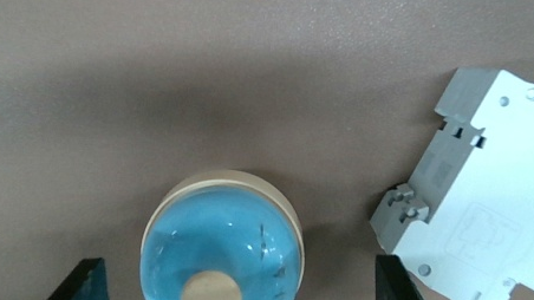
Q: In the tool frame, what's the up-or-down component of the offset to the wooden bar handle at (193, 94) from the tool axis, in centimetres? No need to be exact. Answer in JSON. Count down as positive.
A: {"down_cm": null}
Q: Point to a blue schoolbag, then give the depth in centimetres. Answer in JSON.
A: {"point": null, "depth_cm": null}
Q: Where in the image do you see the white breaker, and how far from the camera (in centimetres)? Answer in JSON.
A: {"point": [510, 191], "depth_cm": 15}
